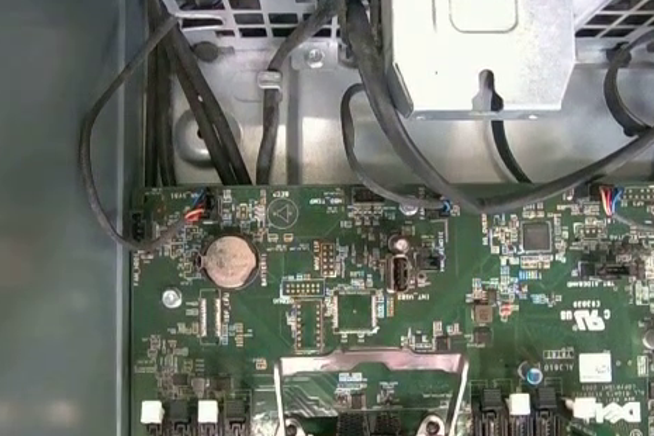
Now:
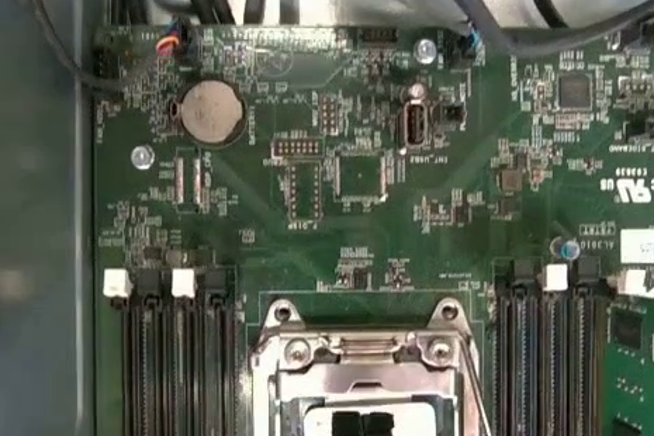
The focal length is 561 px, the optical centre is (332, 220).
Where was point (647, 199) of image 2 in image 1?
[601, 327]
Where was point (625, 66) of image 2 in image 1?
[579, 214]
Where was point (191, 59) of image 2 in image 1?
[213, 214]
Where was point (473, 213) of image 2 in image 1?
[451, 341]
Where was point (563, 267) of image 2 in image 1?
[526, 396]
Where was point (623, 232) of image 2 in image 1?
[581, 356]
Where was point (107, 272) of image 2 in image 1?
[145, 403]
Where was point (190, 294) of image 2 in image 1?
[213, 421]
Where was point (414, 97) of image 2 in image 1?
[398, 251]
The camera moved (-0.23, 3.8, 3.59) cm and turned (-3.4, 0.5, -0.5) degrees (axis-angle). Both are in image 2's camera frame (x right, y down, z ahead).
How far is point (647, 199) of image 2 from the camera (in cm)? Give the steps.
In image 1: (601, 327)
Lens distortion: small
Without the rotation = (601, 327) rotated by (3.4, -0.5, 0.5) degrees = (592, 295)
Disparity in y = 295 - 199 = 96 px
Pixels from centre = 295 - 220 = 75 px
Depth = (focal length * move down - pixels from centre * move ahead) / disparity = (561 * 3.8 - 75 * 3.59) / 96 = (2131.8 - 269.25) / 96 = 1862.55 / 96 = 19.4 cm
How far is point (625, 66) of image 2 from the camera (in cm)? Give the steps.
In image 1: (579, 214)
Lens distortion: small
Without the rotation = (579, 214) rotated by (3.4, -0.5, 0.5) degrees = (574, 183)
Disparity in y = 183 - 66 = 117 px
Pixels from centre = 183 - 220 = -37 px
Depth = (focal length * move down - pixels from centre * move ahead) / disparity = (561 * 3.8 - (-37) * 3.59) / 117 = (2131.8 - (-132.83)) / 117 = 2264.63 / 117 = 19.4 cm
